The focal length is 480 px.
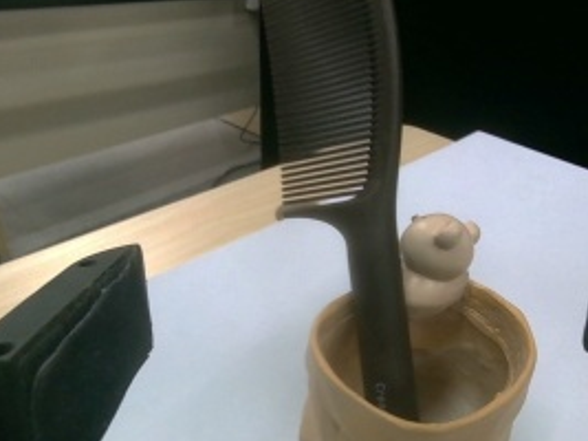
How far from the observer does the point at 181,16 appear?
1427 mm

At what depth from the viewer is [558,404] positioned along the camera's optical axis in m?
0.222

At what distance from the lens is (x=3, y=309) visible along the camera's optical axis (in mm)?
295

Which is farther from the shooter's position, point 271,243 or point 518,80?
point 518,80

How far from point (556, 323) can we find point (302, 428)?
17.6cm

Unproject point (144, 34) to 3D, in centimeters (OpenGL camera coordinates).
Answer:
(-41.8, 52.1, -137.2)

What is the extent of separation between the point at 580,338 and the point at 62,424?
27.7 cm

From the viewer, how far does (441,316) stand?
0.185 metres

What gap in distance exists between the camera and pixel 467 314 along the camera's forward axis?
178 mm

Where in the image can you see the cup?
[417,404]

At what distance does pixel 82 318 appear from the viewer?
0.241 feet

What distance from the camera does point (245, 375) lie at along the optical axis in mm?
232

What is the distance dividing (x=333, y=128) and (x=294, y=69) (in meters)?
0.027

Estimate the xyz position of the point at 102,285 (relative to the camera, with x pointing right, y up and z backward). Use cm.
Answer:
(-3.2, -1.1, -8.1)

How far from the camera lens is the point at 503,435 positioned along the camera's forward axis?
149mm

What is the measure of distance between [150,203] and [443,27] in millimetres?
1122

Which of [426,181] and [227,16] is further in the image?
[227,16]

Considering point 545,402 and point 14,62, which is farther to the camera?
point 14,62
